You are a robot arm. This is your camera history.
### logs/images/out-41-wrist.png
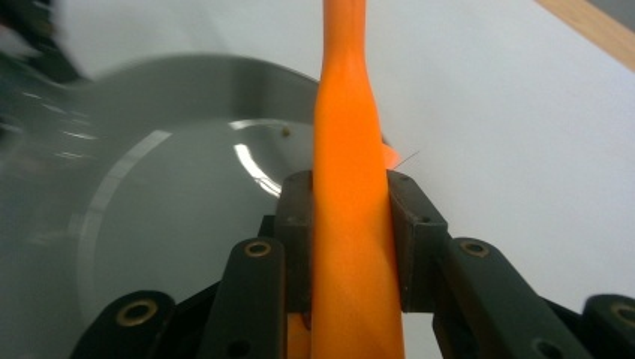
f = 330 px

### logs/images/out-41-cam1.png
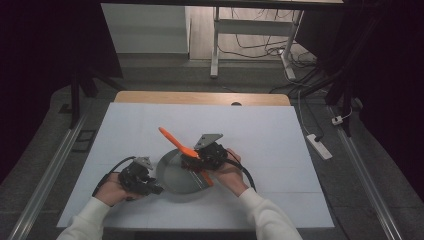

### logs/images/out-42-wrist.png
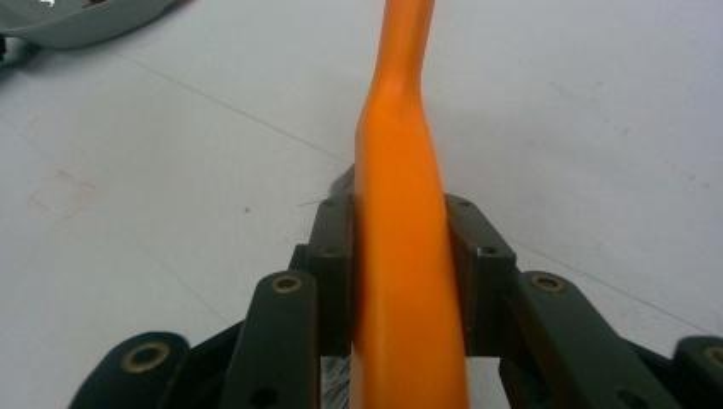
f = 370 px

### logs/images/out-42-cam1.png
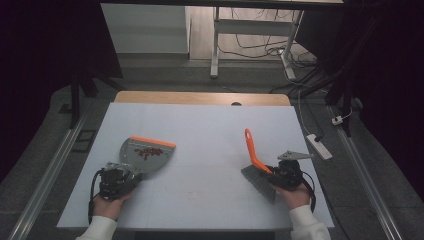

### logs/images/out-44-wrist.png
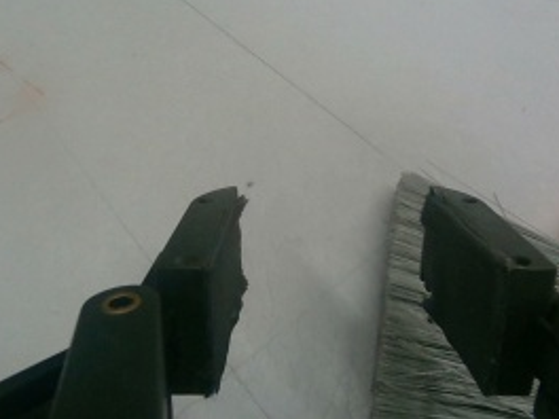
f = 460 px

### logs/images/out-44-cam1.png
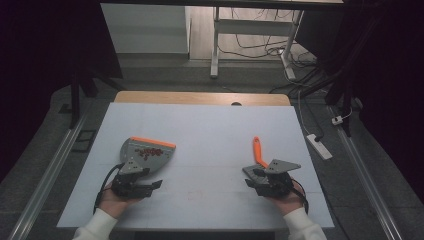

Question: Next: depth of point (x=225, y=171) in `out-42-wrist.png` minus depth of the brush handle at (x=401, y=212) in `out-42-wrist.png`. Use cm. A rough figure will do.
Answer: 11

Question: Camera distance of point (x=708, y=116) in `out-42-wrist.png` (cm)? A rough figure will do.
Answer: 16

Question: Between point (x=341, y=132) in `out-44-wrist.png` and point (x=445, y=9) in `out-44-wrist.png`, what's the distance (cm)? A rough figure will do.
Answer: 10

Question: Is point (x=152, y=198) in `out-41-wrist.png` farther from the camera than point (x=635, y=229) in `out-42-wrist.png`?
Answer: yes

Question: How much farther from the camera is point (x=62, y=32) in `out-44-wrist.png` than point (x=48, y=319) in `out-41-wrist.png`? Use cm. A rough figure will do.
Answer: 9

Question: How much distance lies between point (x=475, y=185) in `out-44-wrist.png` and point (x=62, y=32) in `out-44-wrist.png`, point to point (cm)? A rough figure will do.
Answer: 21

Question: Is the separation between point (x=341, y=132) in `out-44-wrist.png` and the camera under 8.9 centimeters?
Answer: no

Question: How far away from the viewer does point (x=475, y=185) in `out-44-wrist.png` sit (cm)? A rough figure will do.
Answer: 17

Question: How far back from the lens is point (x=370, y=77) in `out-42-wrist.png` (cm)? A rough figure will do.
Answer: 21

